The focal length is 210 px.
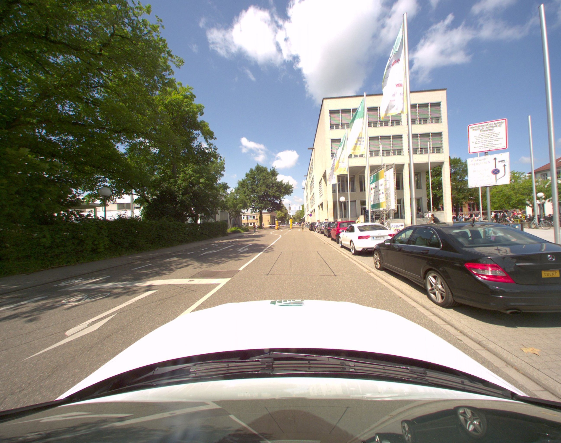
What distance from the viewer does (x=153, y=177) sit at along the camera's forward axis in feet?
57.9

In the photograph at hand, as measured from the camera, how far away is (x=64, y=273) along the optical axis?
27.5 ft

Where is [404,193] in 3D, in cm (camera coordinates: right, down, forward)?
(1718, -376, 2994)

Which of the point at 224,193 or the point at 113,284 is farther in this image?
the point at 224,193

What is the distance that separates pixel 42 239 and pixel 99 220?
8.81ft

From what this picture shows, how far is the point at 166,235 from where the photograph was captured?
53.4ft

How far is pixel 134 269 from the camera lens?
8.59m

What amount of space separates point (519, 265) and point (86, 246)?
48.2ft

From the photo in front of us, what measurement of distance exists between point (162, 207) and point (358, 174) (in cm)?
2933

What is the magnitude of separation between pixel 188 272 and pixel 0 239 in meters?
6.54

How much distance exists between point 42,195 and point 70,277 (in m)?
3.72

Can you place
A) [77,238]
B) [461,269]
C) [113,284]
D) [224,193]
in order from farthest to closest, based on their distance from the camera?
1. [224,193]
2. [77,238]
3. [113,284]
4. [461,269]

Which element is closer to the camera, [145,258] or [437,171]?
[145,258]

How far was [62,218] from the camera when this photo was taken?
9.27m

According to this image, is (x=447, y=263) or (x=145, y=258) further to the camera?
(x=145, y=258)

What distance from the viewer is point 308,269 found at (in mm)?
7046

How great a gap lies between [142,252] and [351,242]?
13001mm

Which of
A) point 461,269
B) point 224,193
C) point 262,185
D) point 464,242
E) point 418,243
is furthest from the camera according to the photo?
point 262,185

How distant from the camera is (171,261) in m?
10.4

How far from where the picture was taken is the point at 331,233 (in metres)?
16.5

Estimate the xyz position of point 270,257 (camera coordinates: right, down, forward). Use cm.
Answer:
(-63, 170, 981)

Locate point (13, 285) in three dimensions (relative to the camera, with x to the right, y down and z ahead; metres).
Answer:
(-8.56, 2.04, 6.62)

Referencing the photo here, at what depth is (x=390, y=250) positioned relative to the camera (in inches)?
217
